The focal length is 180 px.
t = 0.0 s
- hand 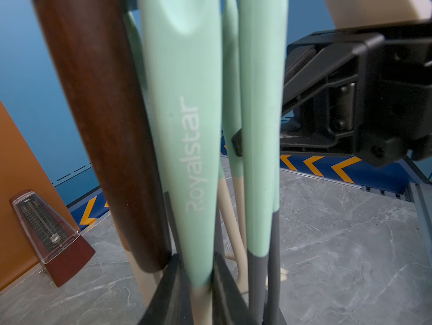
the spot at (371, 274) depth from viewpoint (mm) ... 369
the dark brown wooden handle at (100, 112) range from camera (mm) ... 48
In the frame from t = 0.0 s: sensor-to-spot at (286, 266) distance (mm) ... 387
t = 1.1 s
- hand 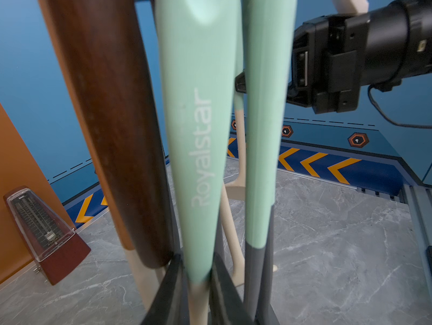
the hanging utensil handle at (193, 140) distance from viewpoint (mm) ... 52
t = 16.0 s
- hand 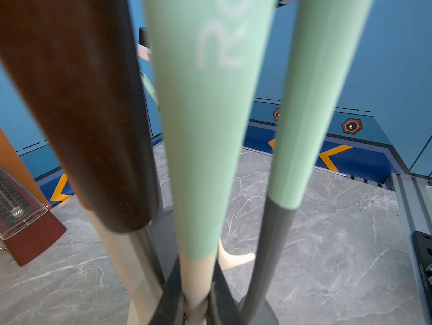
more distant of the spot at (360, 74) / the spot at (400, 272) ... spot at (360, 74)
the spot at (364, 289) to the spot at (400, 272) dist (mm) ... 80
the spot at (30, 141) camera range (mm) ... 389
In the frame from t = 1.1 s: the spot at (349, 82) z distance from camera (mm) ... 161
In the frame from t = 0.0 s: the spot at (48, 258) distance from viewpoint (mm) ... 353
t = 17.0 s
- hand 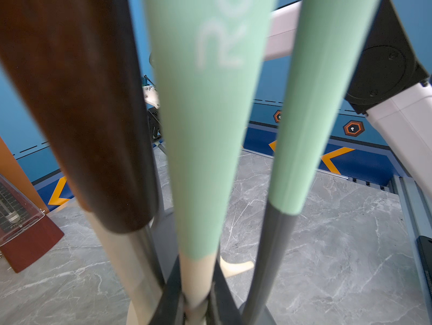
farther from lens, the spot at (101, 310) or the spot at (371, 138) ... spot at (371, 138)
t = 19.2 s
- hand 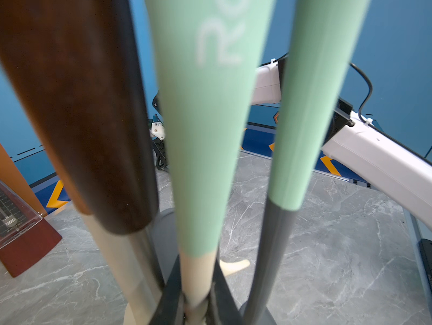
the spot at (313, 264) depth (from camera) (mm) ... 355
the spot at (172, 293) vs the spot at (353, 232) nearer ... spot at (172, 293)
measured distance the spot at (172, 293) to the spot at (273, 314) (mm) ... 299
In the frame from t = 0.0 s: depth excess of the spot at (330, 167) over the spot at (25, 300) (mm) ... 295
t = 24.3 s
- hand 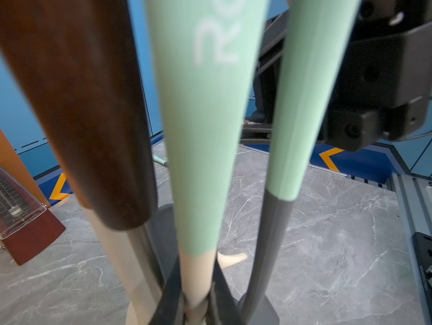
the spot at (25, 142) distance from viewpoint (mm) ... 380
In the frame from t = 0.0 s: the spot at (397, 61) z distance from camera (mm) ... 103
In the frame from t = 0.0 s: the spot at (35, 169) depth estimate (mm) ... 404
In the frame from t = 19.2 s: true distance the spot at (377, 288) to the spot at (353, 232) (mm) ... 104
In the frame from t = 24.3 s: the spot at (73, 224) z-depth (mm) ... 396
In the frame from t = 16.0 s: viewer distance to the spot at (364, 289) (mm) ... 323
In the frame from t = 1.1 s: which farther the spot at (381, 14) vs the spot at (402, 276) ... spot at (402, 276)
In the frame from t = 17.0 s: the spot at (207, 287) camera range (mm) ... 69
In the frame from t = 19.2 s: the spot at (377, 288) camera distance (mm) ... 327
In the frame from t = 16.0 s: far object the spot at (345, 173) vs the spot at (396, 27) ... spot at (345, 173)
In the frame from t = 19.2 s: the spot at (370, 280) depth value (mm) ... 337
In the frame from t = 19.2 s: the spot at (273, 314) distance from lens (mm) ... 291
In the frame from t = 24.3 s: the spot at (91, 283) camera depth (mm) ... 305
